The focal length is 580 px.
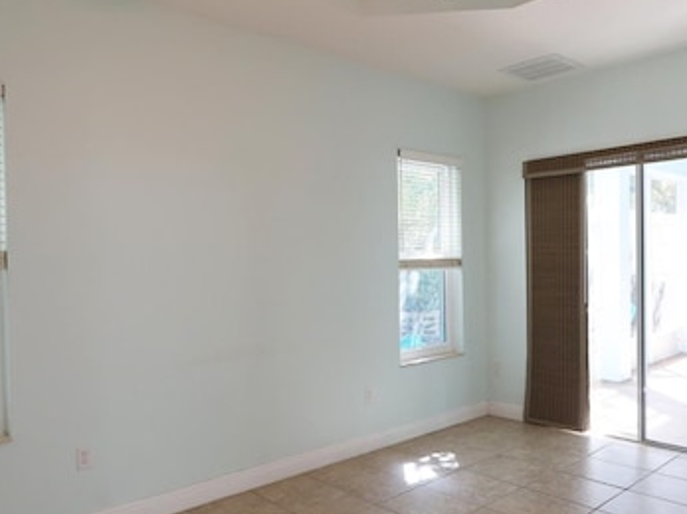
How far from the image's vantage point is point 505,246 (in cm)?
522

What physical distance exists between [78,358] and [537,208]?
378 cm

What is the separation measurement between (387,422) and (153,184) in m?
2.50

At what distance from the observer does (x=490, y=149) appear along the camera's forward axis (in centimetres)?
535

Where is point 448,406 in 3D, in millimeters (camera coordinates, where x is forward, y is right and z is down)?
(4934, 871, 1272)

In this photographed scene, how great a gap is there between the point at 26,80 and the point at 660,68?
4135mm

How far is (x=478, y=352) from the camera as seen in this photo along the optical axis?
206 inches

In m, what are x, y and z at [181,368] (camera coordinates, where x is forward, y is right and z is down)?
(3.23, -0.93, 0.64)

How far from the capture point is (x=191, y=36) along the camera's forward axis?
334cm

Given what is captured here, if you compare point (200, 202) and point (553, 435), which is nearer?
point (200, 202)

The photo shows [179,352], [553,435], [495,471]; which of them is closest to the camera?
[179,352]

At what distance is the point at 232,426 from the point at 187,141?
1717 mm

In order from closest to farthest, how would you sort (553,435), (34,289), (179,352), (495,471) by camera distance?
(34,289), (179,352), (495,471), (553,435)

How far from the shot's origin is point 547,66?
4471mm

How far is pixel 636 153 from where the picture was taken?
4.47 metres

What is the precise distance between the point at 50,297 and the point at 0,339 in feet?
0.96

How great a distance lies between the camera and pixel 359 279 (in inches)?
168

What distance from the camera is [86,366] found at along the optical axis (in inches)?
113

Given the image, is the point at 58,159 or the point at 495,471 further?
the point at 495,471

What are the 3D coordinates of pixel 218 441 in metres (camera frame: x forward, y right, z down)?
(3.39, -0.76, 1.11)

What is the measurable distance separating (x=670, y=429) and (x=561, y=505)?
1.88 metres

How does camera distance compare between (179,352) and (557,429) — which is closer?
(179,352)

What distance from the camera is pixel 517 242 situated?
5.14 meters
